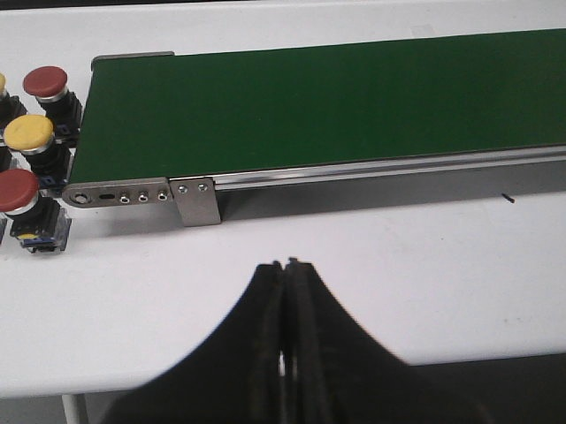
Input: What distance is there between point (206, 234) and point (58, 339)? (Unit: centimeters) Roughly is fine. Digits only.
Output: 14
Input: Taking depth into account, what's the distance between point (354, 398) and point (176, 333)? (Unit: centimeters) Roughly is fine. Digits only.
Output: 31
Input: Find the difference in distance from the camera, point (206, 234) versus point (176, 333). (Unit: centimeters) Roughly is fine. Digits only.
Output: 5
Input: Need to know the nearer one: point (482, 324) or point (354, 398).
Output: point (354, 398)
Input: Tell me if point (58, 339) is farther away than point (444, 223). True or false?
Output: false
Input: distance camera point (33, 238)
(Unit: centimeters) Roughly is fine. Digits only.
Output: 35
